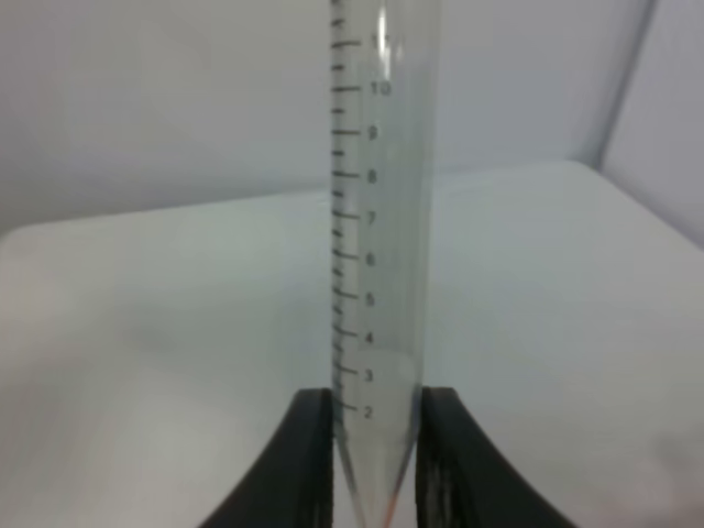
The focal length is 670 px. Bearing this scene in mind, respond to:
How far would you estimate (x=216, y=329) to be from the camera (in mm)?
468

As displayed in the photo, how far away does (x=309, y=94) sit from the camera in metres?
0.595

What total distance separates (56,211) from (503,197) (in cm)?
41.0

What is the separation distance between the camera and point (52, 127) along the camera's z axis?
21.39 inches

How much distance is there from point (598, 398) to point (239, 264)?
0.923 feet

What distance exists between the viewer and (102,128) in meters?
0.557

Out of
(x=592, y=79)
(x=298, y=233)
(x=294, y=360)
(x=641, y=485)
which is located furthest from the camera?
(x=592, y=79)

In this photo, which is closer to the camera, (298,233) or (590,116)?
(298,233)

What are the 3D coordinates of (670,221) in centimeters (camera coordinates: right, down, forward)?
(30.6, -4.2, 65.5)

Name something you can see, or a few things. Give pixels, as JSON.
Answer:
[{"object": "test tube", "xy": [381, 221]}]

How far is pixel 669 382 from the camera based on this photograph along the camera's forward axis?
18.08 inches

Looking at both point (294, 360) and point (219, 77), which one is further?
point (219, 77)

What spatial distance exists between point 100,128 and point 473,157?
35.4 cm

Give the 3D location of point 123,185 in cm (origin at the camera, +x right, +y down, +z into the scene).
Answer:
(-20.3, -7.0, 59.3)

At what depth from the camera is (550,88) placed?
2.169ft

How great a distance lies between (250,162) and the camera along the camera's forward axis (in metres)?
0.617

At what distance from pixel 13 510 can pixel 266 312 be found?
0.659ft

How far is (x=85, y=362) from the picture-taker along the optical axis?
1.421 ft
